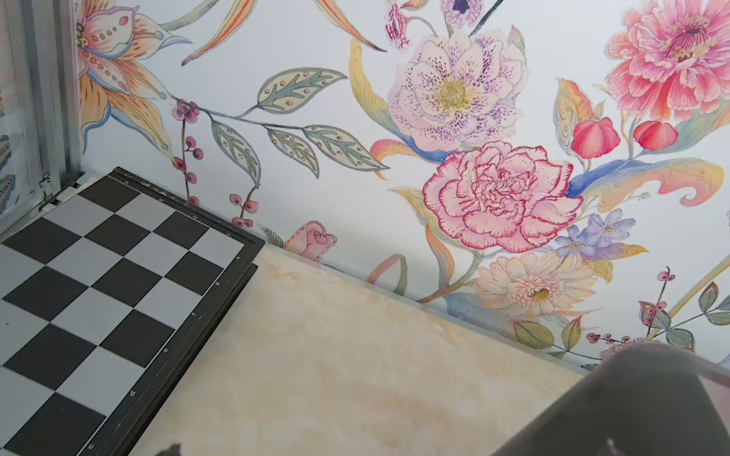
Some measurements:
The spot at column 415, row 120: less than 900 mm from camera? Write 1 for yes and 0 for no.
1
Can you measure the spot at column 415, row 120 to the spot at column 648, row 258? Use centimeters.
29.7 cm
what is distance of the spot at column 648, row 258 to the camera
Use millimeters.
442 mm
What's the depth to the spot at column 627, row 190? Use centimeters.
40.1 cm
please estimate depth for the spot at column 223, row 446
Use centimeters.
31.6 cm
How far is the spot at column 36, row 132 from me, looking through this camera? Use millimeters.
421 mm
